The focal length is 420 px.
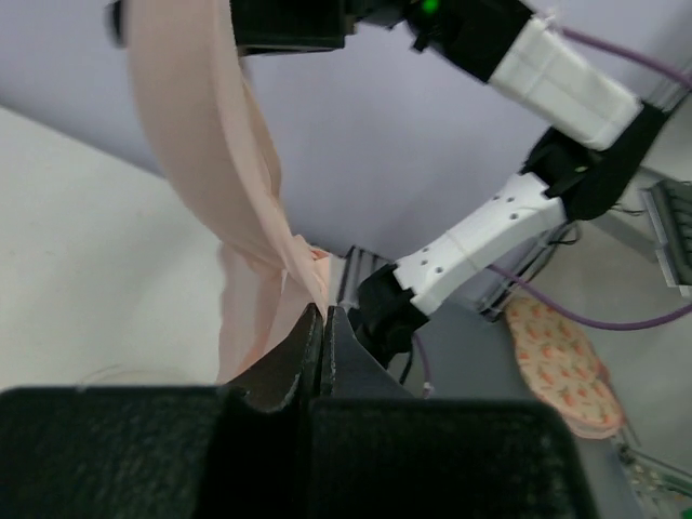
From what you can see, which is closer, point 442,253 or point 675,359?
point 442,253

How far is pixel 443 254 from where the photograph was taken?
1.606 ft

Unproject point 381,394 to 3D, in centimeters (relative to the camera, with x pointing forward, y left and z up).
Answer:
(7.6, -0.7, -2.4)

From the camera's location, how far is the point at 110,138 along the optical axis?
2.539 feet

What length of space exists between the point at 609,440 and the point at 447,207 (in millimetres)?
487

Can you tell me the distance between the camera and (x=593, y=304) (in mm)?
904

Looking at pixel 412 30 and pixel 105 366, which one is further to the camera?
pixel 105 366

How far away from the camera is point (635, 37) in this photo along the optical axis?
0.590 meters

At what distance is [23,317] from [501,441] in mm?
550

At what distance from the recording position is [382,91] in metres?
0.673

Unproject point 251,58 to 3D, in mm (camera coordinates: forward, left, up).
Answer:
(671, 149, 325)

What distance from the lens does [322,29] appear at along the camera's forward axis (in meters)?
0.198

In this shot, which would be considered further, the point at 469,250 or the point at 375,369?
the point at 469,250

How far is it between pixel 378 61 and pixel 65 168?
522 mm

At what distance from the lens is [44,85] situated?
736 millimetres

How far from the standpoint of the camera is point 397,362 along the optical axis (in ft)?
2.041

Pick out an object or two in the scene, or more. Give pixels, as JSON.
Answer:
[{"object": "mesh", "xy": [216, 162]}]

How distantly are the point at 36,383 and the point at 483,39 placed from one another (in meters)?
0.492
